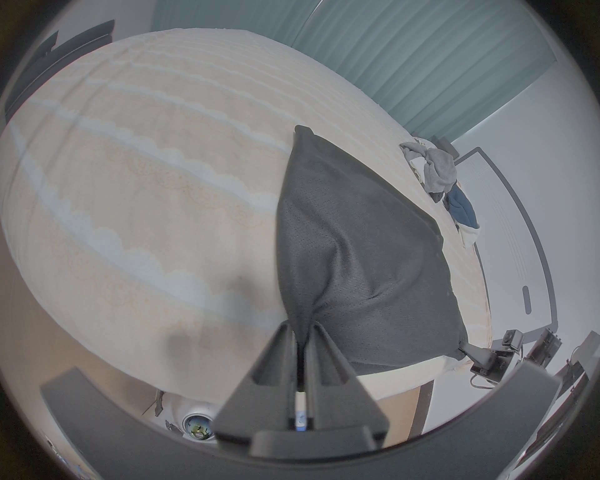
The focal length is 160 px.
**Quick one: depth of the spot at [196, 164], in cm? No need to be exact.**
10 centimeters

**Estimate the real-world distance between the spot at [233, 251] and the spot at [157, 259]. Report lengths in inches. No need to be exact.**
2 inches

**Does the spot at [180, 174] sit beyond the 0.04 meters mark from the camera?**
yes

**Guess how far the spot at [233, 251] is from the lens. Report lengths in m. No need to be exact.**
0.10 meters

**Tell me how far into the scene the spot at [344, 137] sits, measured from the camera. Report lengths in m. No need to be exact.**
0.24 meters

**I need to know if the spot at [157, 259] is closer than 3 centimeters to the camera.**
no

